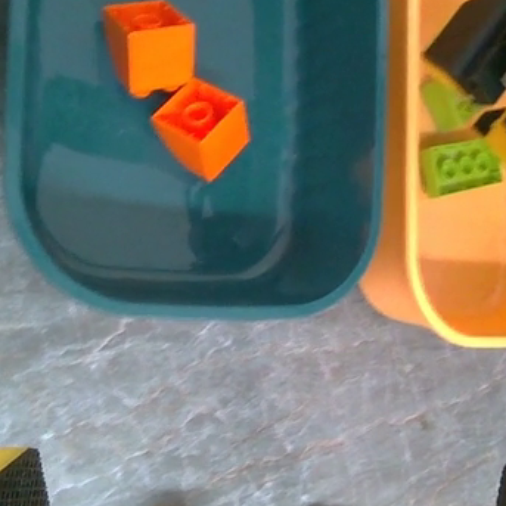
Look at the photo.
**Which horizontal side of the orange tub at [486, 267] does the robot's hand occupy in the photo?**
left

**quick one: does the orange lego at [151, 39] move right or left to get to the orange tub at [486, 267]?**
right

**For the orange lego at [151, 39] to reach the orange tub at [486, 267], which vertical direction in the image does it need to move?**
down

